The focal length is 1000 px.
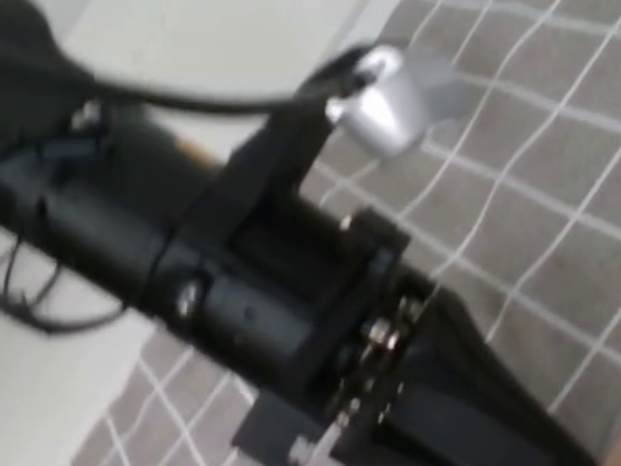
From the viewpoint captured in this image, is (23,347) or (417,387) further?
(23,347)

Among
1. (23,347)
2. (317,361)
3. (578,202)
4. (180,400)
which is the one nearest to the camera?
(317,361)

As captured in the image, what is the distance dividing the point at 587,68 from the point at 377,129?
17.9 centimetres

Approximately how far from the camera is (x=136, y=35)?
948 mm

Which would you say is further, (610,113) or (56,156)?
(610,113)

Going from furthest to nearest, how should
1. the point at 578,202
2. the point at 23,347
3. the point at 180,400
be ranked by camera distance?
the point at 23,347 > the point at 180,400 > the point at 578,202

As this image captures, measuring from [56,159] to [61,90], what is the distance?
0.069 feet

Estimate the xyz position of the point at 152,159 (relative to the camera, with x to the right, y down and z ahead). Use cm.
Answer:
(-4.7, -2.2, 30.5)

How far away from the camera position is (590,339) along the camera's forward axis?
33.6 cm

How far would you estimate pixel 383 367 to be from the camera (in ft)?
0.956

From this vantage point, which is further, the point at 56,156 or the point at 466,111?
the point at 466,111

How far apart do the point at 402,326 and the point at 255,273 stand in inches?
1.79

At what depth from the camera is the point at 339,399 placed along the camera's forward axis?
0.287m

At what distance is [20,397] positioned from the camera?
718 millimetres

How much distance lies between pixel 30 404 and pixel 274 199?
45.3 centimetres

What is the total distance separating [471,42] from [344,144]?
8.9 cm

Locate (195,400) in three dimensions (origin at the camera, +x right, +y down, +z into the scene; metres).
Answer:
(-0.059, 0.087, 0.521)

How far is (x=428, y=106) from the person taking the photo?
0.271 metres

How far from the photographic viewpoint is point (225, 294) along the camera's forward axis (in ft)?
0.952

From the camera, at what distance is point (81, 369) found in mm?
661

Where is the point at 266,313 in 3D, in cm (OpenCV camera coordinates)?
(-1.3, 2.3, 28.6)

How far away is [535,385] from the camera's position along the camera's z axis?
34.5 centimetres

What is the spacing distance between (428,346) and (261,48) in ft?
1.481
